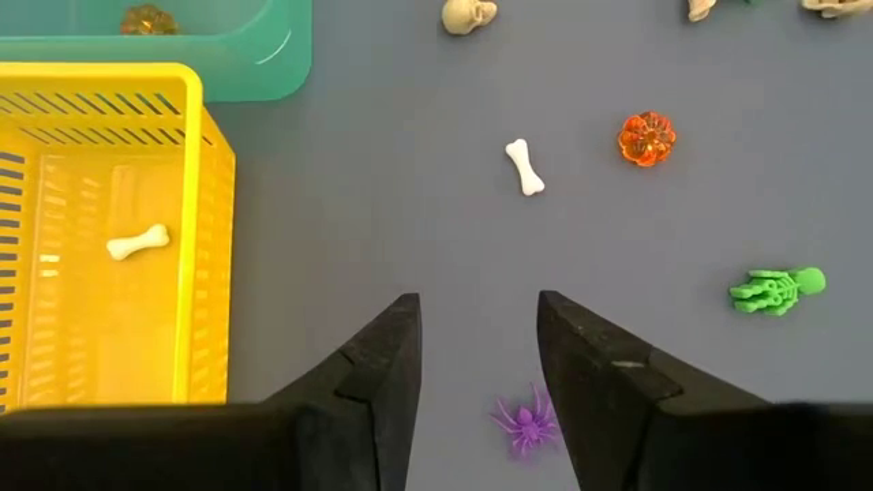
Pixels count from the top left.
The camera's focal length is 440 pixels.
If a marble started at the orange pumpkin and rolled straight toward the left edge of the photo, would it cross the photo's centre line?
no
In a left-right flipped copy of this picture, which side would the white bone be on relative to the purple spider, left or right?
right
A gripper sweeps horizontally across the image from the left edge to the right edge. Which does it pass first, the orange pumpkin or the purple spider?
the orange pumpkin
Which direction should a lid resting on the white bone be shifted in the image to cover the green skeleton instead, left or right?
right
As seen from the camera, a string stretched from the gripper to the green skeleton would run in which direction, left or right?
right
Scanning upward from the bottom edge of the image, which of the white bone or the purple spider do you hit first?
the purple spider
